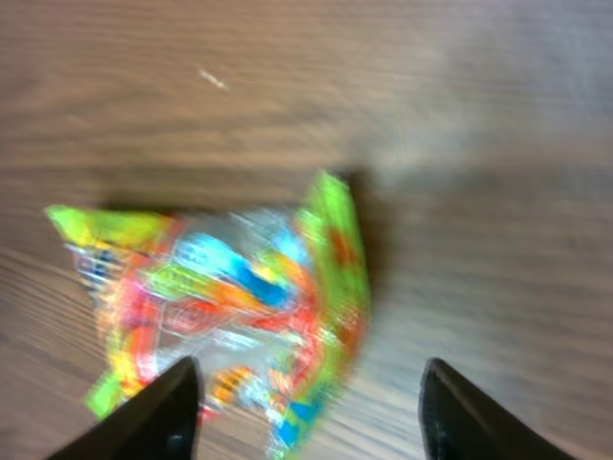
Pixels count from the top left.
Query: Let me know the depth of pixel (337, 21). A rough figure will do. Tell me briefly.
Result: About 7 inches.
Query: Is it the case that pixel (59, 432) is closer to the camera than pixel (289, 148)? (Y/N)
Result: N.
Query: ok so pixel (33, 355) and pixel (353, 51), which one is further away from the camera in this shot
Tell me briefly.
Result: Farther: pixel (33, 355)
